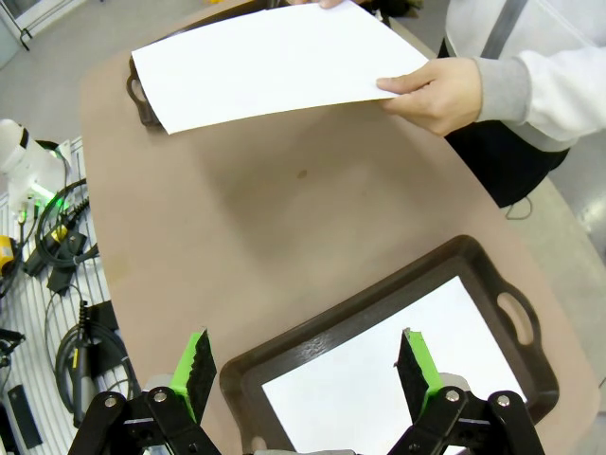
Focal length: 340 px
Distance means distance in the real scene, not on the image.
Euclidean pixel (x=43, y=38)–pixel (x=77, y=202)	349.7 cm
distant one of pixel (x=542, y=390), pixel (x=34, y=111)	pixel (x=34, y=111)
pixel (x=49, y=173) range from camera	66.8 cm
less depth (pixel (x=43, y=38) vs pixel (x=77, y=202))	pixel (x=77, y=202)
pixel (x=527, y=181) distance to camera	62.6 cm
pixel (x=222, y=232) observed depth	49.6 cm
